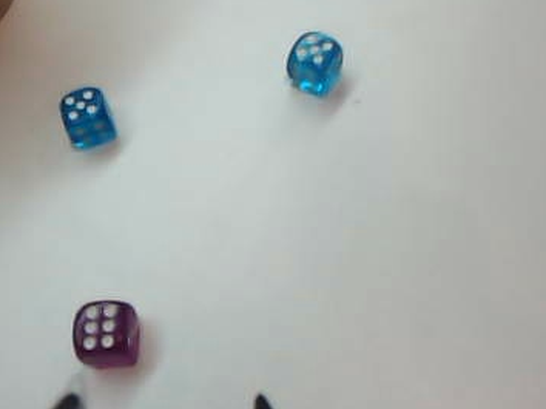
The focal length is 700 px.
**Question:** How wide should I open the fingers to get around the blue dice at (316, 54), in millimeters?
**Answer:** 14 millimeters

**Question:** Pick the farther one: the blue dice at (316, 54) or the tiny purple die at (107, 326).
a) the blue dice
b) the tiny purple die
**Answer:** a

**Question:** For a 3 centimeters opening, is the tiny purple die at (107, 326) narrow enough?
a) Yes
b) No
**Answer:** a

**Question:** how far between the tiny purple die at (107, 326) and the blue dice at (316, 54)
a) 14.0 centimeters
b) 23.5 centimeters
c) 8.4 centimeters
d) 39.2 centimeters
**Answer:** c

